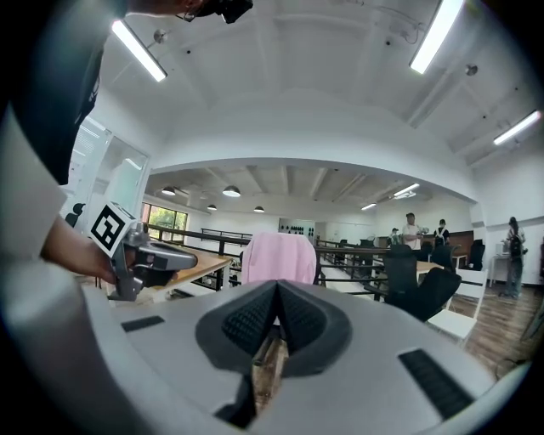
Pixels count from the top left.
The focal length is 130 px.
From the lens, point (246, 278) is about 0.7 meters away.
In the real scene, point (246, 278) and point (269, 140) are separated by 2.0 meters, point to point.
The camera is separated from point (355, 228) by 6.0 meters.
Comparing point (269, 140) with point (252, 268), the nearer to the camera is point (252, 268).
Checking point (287, 239) against point (336, 127), the farther from the camera turns out to be point (336, 127).
The range from the camera to point (366, 155) is 1.7 meters.
Point (355, 228) and point (366, 155) sit about 5.4 meters from each other.
